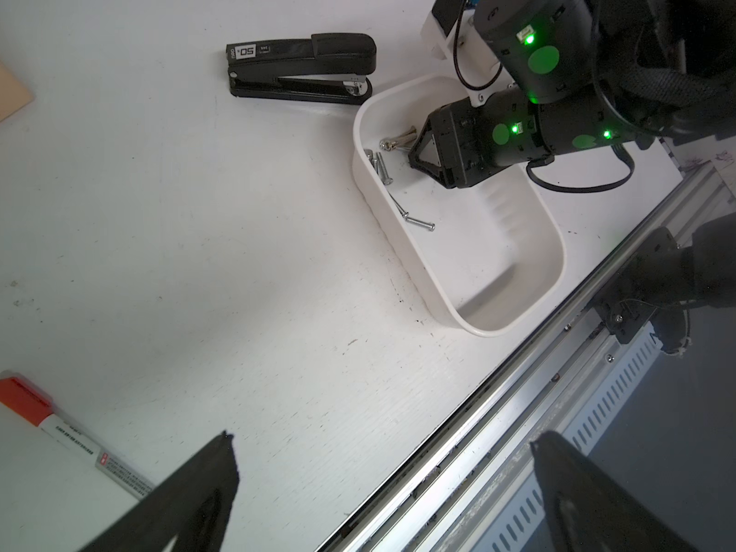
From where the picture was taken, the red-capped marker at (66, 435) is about 24.3 cm away.
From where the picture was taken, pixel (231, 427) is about 27.5 cm away.
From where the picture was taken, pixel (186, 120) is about 31.5 cm away.
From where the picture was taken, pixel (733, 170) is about 51.7 cm away.
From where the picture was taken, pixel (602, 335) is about 38.7 cm away.
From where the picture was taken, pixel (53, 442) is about 24.5 cm away.
